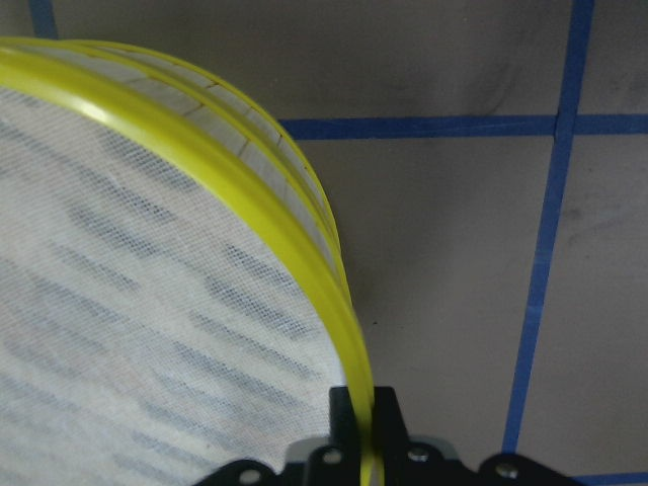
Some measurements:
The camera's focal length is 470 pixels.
- Camera distance of the point at (630, 165)?
- about 9.5 inches
- Camera distance of the point at (529, 85)?
- about 8.8 inches
- Camera distance of the point at (243, 361)?
- about 6.8 inches
- Camera distance of the point at (90, 396)?
- about 7.0 inches
- Camera distance of the point at (517, 385)?
- about 11.3 inches
- Camera distance of the point at (185, 23)?
- about 8.2 inches
- Is the point at (352, 154) at less than 21 inches from the camera?
- yes
